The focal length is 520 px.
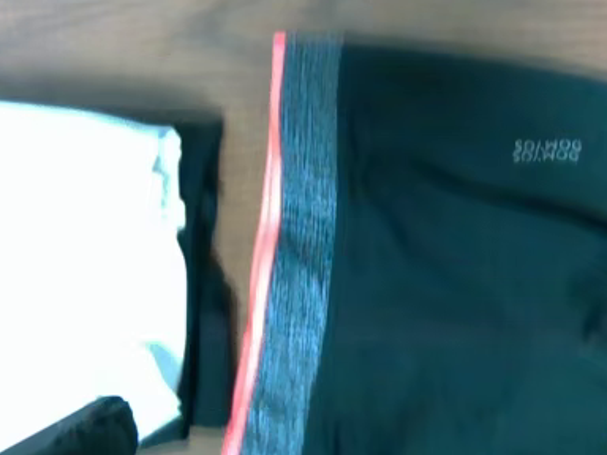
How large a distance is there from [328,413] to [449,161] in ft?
0.561

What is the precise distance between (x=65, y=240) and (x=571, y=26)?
1.050ft

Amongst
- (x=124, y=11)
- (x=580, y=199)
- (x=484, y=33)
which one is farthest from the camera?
(x=124, y=11)

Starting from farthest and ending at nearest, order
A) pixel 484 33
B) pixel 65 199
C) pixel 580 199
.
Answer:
pixel 484 33
pixel 580 199
pixel 65 199

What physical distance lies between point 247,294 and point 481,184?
0.162 meters

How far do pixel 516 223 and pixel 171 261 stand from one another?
0.658 feet

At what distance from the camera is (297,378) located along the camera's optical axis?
0.313 meters

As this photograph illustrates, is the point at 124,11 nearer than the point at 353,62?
No

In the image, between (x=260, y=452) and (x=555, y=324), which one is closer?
(x=555, y=324)

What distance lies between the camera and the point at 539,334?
28.5 centimetres

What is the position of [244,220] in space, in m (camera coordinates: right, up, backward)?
(-0.037, 0.004, -0.340)

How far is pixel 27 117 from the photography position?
29.0cm

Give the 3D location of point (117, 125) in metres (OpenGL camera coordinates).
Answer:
(-0.095, 0.053, -0.283)

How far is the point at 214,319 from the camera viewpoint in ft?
1.020

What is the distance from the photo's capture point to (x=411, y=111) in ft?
1.066

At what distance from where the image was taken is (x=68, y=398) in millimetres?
270

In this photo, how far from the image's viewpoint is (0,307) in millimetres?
269

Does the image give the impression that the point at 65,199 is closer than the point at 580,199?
Yes

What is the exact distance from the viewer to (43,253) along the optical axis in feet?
0.879

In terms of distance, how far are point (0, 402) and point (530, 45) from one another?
0.358 m

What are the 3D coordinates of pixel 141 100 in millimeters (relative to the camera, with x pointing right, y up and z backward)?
(-109, 87, -371)

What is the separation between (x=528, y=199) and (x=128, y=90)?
277 mm

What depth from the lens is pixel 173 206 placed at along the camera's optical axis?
11.50 inches
